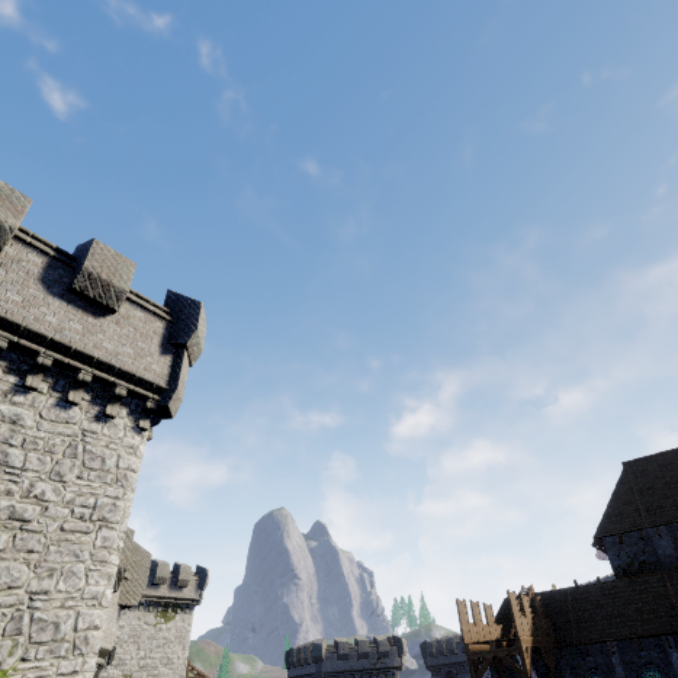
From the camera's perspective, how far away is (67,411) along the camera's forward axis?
12185 millimetres

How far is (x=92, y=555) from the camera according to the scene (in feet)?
37.0

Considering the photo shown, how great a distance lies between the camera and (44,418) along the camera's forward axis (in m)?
11.7

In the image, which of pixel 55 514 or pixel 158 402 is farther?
pixel 158 402

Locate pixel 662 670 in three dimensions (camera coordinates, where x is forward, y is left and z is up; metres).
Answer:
(24.57, -17.91, -18.24)

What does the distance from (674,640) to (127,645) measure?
41.2m

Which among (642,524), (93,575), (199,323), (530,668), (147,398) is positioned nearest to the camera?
(93,575)

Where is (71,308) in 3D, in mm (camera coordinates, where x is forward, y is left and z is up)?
(12978, 7117, 820)

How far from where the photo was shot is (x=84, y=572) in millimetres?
11022

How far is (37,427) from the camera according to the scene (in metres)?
11.5

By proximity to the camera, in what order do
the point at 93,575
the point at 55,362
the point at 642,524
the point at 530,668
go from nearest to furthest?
1. the point at 93,575
2. the point at 55,362
3. the point at 530,668
4. the point at 642,524

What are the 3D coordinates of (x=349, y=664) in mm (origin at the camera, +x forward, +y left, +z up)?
(52536, -1364, -36643)

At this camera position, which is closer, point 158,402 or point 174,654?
point 158,402

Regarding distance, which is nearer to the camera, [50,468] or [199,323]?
[50,468]

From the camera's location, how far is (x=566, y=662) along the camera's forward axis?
27174 millimetres

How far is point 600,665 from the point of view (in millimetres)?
26439

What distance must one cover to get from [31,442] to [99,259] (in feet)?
17.3

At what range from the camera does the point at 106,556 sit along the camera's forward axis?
37.8 ft

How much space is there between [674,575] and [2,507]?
112ft

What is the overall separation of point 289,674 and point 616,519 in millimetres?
47320

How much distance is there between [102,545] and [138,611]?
128 ft

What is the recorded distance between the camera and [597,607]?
2824 centimetres

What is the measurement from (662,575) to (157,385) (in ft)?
103
